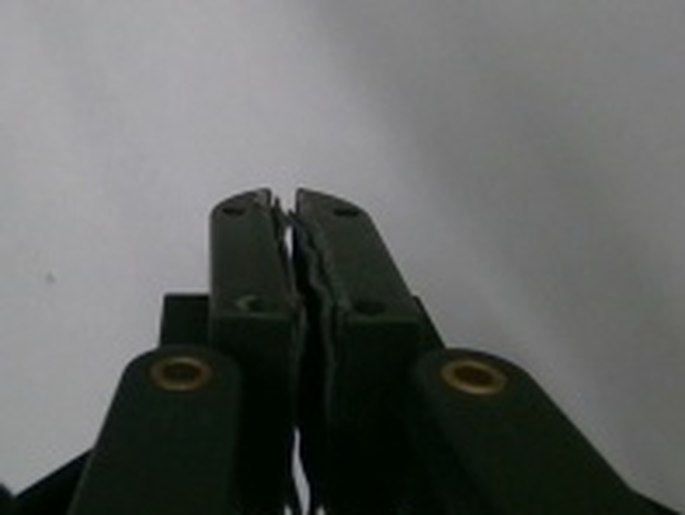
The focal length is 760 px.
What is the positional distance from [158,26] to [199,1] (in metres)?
0.01

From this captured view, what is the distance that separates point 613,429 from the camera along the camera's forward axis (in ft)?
0.46

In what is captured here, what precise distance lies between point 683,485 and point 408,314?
8.4 cm

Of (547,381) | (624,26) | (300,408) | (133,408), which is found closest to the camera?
(133,408)

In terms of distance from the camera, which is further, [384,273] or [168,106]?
[168,106]

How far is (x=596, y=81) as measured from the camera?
0.524 ft

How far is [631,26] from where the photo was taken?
16.3 cm

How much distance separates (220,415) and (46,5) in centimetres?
13.9

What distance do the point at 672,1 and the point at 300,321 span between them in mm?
126

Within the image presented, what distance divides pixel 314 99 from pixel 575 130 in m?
0.05

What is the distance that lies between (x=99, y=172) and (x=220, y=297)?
0.09m

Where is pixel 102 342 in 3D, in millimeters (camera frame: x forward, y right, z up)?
(144, -47, -17)

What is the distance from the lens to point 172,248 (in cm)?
14.9

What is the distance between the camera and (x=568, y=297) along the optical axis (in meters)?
0.15

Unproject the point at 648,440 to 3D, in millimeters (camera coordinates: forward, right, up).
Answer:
(140, 50, -30)

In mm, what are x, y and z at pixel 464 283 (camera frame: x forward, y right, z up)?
(148, 22, -5)

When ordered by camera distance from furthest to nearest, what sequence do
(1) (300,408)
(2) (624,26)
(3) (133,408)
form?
(2) (624,26), (1) (300,408), (3) (133,408)

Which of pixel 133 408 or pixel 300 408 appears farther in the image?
pixel 300 408

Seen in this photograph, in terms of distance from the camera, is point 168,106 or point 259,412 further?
point 168,106

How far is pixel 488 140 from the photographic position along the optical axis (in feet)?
0.51

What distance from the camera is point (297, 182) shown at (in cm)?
15.4

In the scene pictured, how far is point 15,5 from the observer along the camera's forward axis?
166mm

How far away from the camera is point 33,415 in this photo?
0.459 feet
